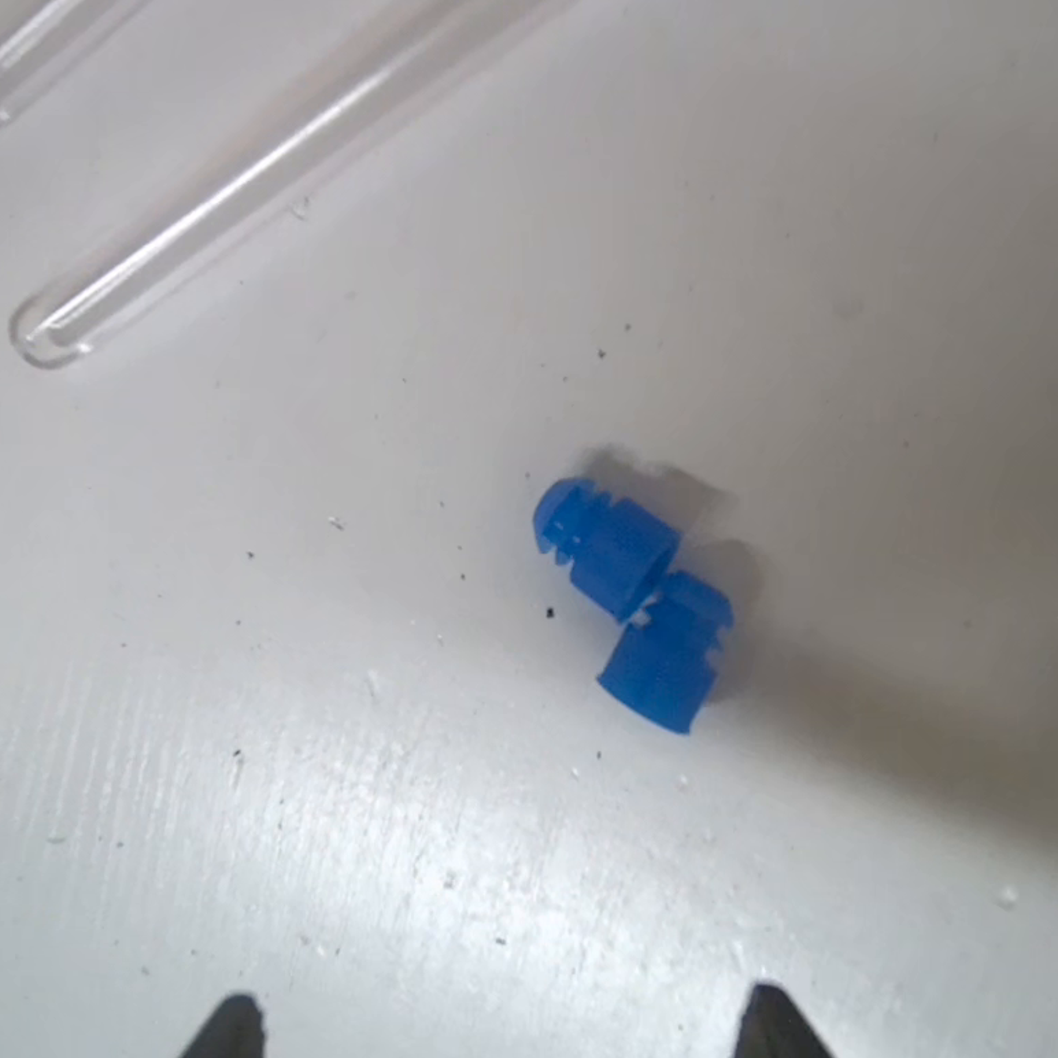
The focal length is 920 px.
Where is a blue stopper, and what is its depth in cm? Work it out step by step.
Position in the image: (655, 676)
Edges: (638, 713), (710, 585)
Size in pixels = √((710 - 638)² + (713 - 585)²) = 147 px
Physical size ≈ 2.2 cm
Distance from the camera = focal length × physical size / size in pixels = 920 × 2.2 / 147 = 13.8 cm
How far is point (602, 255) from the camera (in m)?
0.156
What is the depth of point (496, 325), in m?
0.162
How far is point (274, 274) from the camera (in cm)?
17.3
